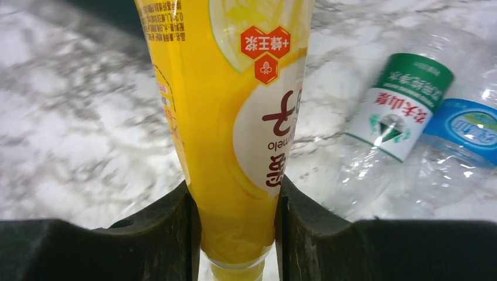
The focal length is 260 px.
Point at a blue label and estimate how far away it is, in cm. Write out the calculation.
Location: (463, 123)
Opposite edges: (461, 144), (480, 103)
Span in the image = √((480 - 461)² + (144 - 103)²) = 45 px
Physical span ≈ 3.8 cm
Distance = focal length · physical span / span in the image = 260 · 3.8 / 45 = 22.0 cm
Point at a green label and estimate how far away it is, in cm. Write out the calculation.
Location: (415, 76)
Opposite edges: (385, 66), (445, 91)
Span in the image = √((445 - 385)² + (91 - 66)²) = 65 px
Physical span ≈ 5.7 cm
Distance = focal length · physical span / span in the image = 260 · 5.7 / 65 = 22.8 cm
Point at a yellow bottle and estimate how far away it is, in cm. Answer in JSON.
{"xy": [228, 44], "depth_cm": 6.4}
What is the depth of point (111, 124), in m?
0.426
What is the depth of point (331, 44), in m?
0.313
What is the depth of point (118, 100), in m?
0.424
